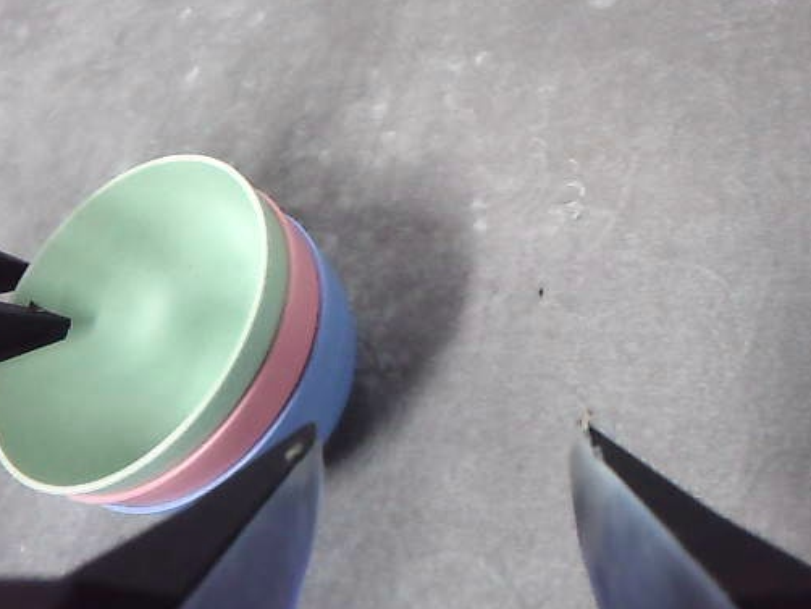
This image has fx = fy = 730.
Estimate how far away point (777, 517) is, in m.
0.262
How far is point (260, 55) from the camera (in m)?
0.519
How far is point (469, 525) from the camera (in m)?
0.309
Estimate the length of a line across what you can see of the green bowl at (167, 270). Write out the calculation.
Physical size ≈ 13.8 cm
Edges: (27, 485), (242, 178)
Size in the image = √((242 - 27)² + (485 - 178)²) = 375 px
